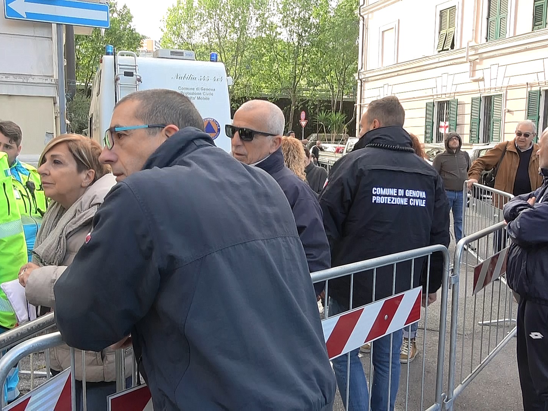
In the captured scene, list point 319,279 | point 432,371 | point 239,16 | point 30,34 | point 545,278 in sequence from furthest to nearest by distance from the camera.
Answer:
1. point 239,16
2. point 30,34
3. point 432,371
4. point 545,278
5. point 319,279

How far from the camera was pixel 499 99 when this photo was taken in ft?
63.4

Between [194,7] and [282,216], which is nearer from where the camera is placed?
[282,216]

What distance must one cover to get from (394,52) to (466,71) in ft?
16.6

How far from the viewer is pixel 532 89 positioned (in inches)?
714

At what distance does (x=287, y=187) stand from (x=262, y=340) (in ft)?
5.31

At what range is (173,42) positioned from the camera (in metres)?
38.7

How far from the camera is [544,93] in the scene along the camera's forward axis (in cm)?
1775

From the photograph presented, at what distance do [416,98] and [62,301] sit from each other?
79.7ft

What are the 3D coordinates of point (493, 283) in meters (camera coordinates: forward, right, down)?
(4.20, 1.67, 0.59)

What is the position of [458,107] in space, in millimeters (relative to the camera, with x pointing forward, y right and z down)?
(21494, 7199, -3805)

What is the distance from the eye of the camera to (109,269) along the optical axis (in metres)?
1.33

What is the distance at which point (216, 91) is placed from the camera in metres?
7.81

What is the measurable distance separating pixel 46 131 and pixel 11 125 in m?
2.13

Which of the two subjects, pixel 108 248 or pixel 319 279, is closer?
pixel 108 248

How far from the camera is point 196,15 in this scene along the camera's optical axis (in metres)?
37.3

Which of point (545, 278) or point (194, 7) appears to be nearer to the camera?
point (545, 278)

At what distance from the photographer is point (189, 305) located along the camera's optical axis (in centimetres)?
134

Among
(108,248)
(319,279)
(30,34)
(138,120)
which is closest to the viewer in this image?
(108,248)

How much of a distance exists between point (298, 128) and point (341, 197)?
38.2 m

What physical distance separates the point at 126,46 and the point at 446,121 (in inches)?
835

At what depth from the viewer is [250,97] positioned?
133ft

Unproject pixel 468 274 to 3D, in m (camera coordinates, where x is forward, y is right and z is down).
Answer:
(7.29, 2.57, 0.91)
